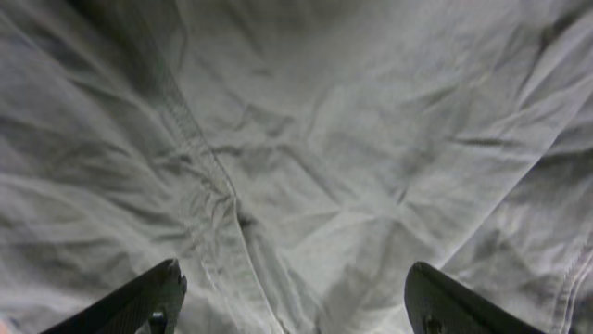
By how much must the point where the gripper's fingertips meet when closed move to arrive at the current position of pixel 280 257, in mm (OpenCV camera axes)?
(-9, 26, 106)

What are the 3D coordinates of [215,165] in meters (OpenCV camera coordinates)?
(-0.047, 0.000, 0.181)

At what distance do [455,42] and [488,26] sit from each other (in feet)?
0.050

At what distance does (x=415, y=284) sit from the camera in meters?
0.089

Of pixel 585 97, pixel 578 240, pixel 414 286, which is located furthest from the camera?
pixel 578 240

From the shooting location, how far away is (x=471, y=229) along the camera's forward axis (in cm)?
17.9

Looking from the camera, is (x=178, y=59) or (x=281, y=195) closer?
(x=178, y=59)

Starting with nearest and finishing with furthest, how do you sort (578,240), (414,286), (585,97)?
(414,286) < (585,97) < (578,240)

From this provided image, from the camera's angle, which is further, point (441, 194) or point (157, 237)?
point (157, 237)

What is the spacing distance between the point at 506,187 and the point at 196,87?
0.598 feet

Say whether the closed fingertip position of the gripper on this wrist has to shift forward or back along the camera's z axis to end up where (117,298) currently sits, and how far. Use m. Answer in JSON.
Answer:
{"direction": "back", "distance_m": 0.028}

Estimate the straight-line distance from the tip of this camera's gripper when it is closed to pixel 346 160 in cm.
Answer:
9.5

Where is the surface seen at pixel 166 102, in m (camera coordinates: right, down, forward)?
(-0.073, -0.036, 0.172)

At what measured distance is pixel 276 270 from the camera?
0.203 m

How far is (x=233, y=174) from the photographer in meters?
0.182

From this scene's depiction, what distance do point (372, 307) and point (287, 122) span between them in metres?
0.143

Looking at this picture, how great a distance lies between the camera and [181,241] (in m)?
0.193

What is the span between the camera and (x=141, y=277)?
0.078 meters

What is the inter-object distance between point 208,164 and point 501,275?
194mm

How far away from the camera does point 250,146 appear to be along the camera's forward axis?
7.03 inches

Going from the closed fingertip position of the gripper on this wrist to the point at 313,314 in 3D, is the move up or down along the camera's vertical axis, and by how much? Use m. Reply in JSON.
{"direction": "down", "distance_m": 0.071}

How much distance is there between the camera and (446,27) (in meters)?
0.143

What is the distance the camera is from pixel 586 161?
154mm

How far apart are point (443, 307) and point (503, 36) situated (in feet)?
0.436

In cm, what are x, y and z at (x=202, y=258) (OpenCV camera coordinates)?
(-6.0, 6.0, 19.5)

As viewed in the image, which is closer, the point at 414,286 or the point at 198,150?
the point at 414,286

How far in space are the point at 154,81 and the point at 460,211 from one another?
193 millimetres
